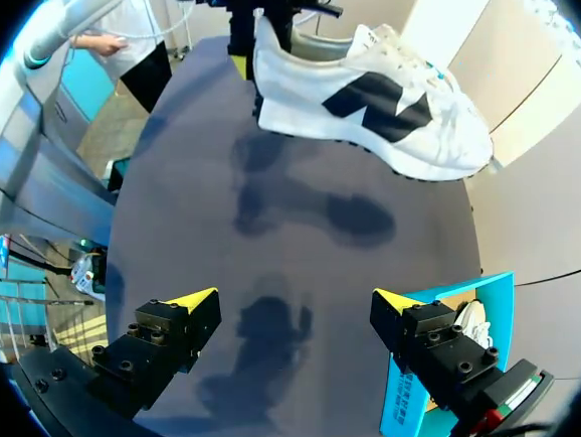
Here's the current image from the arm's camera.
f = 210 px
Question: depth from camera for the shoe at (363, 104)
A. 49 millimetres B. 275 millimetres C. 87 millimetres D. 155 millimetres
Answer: D

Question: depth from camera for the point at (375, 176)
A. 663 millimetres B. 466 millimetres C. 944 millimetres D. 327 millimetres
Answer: B

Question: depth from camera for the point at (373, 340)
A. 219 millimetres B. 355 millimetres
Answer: B

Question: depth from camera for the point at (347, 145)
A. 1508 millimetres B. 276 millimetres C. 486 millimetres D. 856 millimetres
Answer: C

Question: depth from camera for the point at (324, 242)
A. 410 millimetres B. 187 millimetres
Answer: A

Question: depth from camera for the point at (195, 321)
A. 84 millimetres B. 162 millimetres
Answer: A

